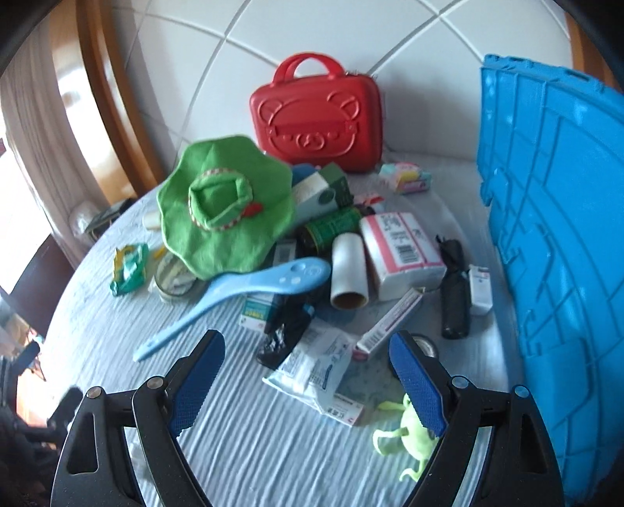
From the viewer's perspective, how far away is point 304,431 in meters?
0.202

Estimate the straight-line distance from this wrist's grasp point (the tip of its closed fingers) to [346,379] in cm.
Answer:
14.1

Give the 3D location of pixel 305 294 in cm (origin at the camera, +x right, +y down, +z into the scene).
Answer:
(-0.3, 3.2, 27.7)

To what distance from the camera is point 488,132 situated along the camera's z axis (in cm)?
22.5

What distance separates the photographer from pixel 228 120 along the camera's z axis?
64.9 centimetres

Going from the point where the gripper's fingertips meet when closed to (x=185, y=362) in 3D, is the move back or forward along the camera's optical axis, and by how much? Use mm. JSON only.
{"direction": "back", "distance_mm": 47}

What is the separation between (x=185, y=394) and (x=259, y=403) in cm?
19.0

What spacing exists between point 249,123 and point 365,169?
41.9 centimetres

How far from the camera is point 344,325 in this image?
280mm

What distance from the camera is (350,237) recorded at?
318mm

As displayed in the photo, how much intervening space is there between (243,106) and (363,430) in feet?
2.670

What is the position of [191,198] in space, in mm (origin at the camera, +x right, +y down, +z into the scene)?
(-164, -96, 303)

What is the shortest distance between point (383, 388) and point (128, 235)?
703 millimetres

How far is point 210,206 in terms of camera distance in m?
0.296

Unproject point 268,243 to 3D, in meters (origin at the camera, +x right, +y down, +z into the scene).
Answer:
(-0.049, -0.029, 0.304)

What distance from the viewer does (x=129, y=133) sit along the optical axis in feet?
2.007

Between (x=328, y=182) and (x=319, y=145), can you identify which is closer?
(x=328, y=182)

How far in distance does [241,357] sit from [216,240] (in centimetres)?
15.4

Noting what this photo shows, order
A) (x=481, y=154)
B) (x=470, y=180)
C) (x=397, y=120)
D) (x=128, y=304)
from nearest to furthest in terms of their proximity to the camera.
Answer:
(x=481, y=154), (x=128, y=304), (x=470, y=180), (x=397, y=120)

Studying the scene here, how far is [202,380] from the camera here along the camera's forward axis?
8.5 cm

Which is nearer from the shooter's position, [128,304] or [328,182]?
[328,182]

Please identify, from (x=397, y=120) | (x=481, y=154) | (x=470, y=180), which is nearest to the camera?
(x=481, y=154)

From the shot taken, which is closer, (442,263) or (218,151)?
(442,263)

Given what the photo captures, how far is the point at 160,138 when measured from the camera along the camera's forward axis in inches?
28.72

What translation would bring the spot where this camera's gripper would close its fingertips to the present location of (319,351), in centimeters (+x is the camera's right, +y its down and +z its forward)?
(1.1, 4.8, 10.1)

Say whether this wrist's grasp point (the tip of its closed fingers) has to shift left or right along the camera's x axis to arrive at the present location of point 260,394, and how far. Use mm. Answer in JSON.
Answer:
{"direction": "left", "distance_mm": 53}

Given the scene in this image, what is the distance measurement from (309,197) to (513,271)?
30.4cm
